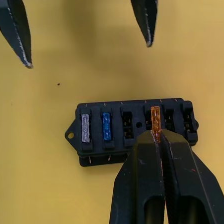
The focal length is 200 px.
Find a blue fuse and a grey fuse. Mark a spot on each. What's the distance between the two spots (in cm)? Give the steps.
Blue fuse: pixel (107, 126), depth ≈ 14.1 cm
Grey fuse: pixel (85, 128), depth ≈ 13.8 cm
Difference in the image plane ≈ 1.5 cm
Depth difference = 14.1 − 13.8 = 0.3 cm
Straight-line distance = √(difference in the image plane² + depth difference²) = √(1.5² + 0.3²) = 1.5 cm
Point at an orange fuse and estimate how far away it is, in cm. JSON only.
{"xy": [155, 116], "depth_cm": 10.9}
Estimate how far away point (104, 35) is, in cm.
18.6
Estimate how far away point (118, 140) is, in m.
0.143
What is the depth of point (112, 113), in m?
0.148
